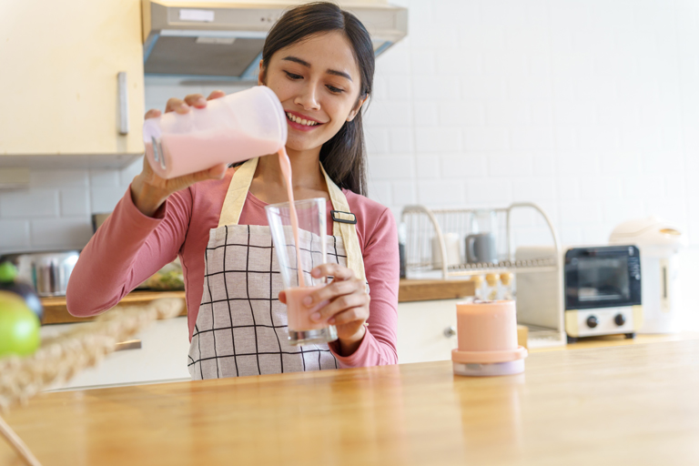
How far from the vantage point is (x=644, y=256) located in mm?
2566

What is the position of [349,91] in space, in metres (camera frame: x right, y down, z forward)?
(0.00, -0.26, 1.25)

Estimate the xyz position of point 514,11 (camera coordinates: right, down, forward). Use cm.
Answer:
(72, -96, 294)

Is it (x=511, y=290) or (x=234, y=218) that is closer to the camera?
(x=234, y=218)

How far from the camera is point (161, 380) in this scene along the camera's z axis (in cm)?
184

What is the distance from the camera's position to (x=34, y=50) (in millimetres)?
2084

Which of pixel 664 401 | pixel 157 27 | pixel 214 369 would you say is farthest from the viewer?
pixel 157 27

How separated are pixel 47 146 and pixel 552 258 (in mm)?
1737

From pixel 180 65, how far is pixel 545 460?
220cm

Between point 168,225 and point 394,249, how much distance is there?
442 mm

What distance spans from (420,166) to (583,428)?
89.5 inches

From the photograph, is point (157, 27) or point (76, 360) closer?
point (76, 360)

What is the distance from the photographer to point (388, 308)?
1.25 metres

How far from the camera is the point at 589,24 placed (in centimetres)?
304

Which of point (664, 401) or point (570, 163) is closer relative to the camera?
point (664, 401)

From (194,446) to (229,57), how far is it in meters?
1.99

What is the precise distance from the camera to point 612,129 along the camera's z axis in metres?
3.07

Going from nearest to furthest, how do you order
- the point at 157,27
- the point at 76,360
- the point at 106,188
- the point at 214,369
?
the point at 76,360, the point at 214,369, the point at 157,27, the point at 106,188

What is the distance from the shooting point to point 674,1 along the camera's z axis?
3152 millimetres

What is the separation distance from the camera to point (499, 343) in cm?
86

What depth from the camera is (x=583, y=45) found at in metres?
3.03

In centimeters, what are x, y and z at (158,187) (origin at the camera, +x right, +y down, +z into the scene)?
(-26, -6, 91)

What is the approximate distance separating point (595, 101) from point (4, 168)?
2446 mm
